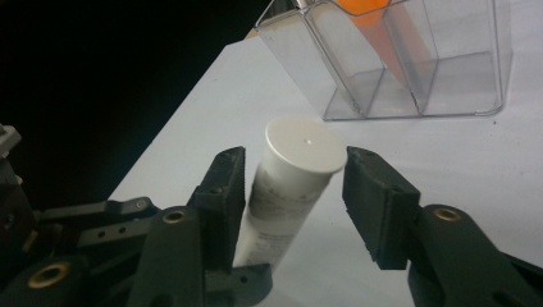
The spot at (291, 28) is 9.3 centimetres above the table.
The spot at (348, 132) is 0.0 centimetres above the table.
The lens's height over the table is 15.9 centimetres.
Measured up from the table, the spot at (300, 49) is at 7.7 centimetres.
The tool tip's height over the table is 8.3 centimetres.
